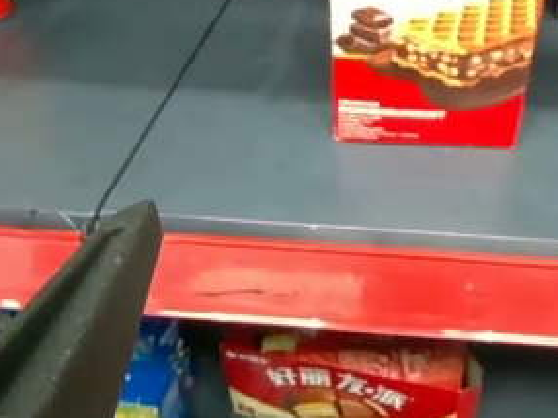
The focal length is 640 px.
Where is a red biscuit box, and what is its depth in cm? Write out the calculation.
Position in the image: (324, 379)
Edges: (228, 375), (479, 386)
Apparent size = sqrt((479 - 228)**2 + (386 - 375)**2) = 251 px
Physical size ~ 25.8 cm
Distance = focal length * physical size / apparent size = 640 * 25.8 / 251 = 65.8 cm
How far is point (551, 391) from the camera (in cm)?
72.0
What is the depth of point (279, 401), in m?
0.665
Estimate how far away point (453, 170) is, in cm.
33.9
